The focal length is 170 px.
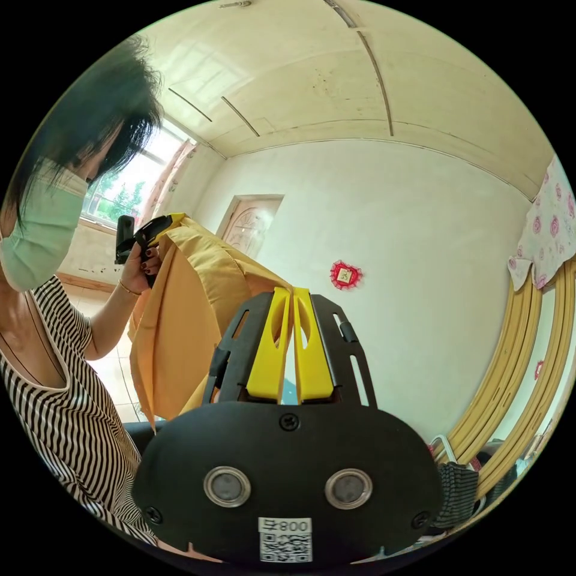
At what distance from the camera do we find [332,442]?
0.127 feet

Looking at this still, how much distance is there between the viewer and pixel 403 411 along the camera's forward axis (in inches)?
39.70

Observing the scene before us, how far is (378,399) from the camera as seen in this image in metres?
1.137
